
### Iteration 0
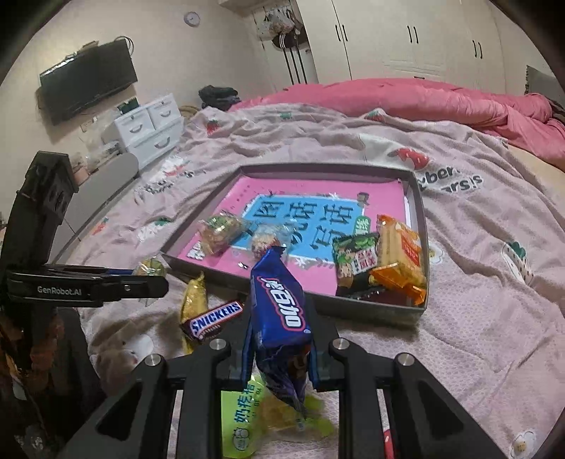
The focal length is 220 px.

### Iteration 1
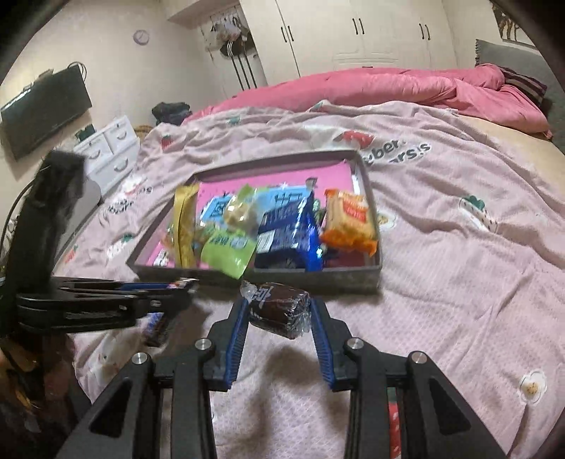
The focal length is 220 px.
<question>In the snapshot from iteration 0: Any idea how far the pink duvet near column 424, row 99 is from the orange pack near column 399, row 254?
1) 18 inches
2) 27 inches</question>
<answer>2) 27 inches</answer>
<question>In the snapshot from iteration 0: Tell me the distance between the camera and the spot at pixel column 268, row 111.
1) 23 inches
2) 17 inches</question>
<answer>1) 23 inches</answer>
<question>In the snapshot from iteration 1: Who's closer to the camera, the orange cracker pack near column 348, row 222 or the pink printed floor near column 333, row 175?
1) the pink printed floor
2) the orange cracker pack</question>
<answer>2) the orange cracker pack</answer>
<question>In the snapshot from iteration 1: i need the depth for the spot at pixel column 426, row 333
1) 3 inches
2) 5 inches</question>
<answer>2) 5 inches</answer>
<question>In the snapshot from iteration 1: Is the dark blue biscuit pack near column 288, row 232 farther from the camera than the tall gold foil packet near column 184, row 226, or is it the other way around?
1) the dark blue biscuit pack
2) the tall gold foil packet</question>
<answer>2) the tall gold foil packet</answer>
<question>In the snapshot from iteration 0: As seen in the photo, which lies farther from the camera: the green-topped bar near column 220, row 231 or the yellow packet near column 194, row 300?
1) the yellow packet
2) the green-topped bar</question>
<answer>2) the green-topped bar</answer>
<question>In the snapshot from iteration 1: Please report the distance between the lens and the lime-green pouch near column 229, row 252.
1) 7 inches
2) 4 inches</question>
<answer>1) 7 inches</answer>
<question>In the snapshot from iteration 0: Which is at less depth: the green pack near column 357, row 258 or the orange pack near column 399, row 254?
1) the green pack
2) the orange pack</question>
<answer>2) the orange pack</answer>
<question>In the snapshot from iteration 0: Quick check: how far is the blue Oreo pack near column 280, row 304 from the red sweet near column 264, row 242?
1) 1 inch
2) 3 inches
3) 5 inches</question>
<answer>3) 5 inches</answer>
